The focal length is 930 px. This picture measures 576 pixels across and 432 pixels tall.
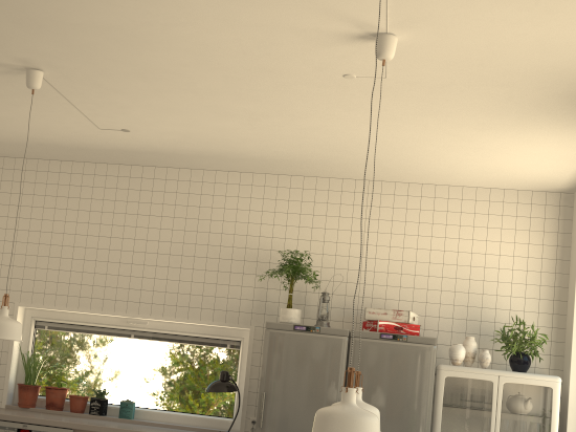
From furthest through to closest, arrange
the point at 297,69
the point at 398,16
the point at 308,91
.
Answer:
the point at 308,91, the point at 297,69, the point at 398,16

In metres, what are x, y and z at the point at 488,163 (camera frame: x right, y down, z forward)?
(1.28, -0.34, 6.14)

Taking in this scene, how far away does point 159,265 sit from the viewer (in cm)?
701

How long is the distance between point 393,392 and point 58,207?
2.96 meters

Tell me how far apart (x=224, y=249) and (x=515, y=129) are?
2500 mm

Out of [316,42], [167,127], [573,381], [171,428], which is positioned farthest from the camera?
[171,428]

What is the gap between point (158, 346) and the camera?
7.08 meters

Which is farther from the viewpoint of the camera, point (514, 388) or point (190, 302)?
point (190, 302)

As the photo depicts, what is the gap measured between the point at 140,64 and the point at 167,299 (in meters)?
2.63

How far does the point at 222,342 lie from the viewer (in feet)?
23.1

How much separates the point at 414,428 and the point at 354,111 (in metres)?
2.20

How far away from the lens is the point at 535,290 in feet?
22.0

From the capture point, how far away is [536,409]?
6.13 meters

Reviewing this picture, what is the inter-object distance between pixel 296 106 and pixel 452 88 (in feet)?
3.03

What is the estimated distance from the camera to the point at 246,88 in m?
4.99

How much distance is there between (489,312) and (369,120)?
2.05 meters

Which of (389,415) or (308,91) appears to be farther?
(389,415)

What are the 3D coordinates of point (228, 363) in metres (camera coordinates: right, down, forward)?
(-0.45, 1.12, 7.00)

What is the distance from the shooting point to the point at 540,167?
6137mm

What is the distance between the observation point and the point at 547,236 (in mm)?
6768

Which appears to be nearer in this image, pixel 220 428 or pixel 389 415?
pixel 389 415

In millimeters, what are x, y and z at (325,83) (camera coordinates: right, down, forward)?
(185, -671, 4794)

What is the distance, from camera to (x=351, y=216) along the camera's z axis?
693 centimetres
